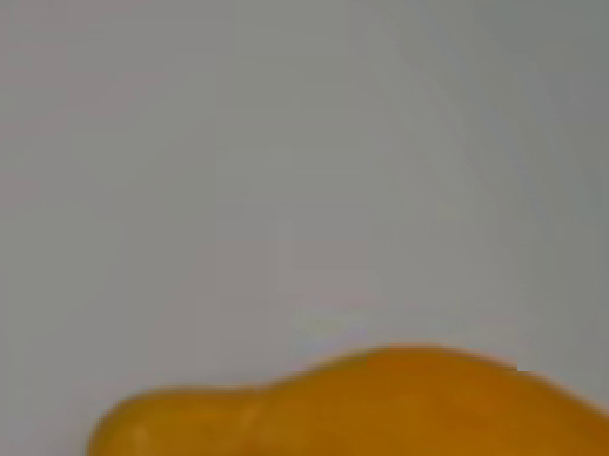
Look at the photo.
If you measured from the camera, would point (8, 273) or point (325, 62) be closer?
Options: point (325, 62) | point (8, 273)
point (8, 273)

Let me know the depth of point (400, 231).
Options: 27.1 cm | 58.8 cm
27.1 cm

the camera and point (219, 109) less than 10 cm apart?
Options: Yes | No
No

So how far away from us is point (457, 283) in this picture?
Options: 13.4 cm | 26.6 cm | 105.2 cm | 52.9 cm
26.6 cm

